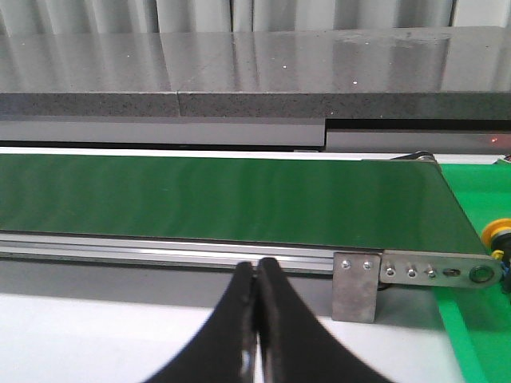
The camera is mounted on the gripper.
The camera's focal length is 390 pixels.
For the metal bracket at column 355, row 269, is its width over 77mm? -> no
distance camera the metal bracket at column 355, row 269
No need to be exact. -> 298mm
